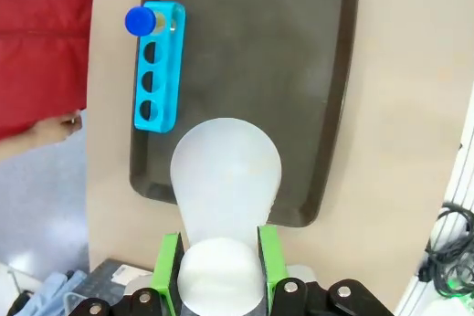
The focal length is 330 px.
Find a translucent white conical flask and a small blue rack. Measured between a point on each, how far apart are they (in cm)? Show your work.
Translucent white conical flask: at (226, 161), depth ≈ 20.1 cm
Small blue rack: at (159, 47), depth ≈ 40.2 cm
Difference in the image plane ≈ 15.6 cm
Depth difference = 40.2 − 20.1 = 20.1 cm
Total distance = √(difference in the image plane² + depth difference²) = √(15.6² + 20.1²) = 25.4 cm
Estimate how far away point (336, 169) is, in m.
0.452
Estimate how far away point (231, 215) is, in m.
0.159
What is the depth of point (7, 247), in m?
2.055
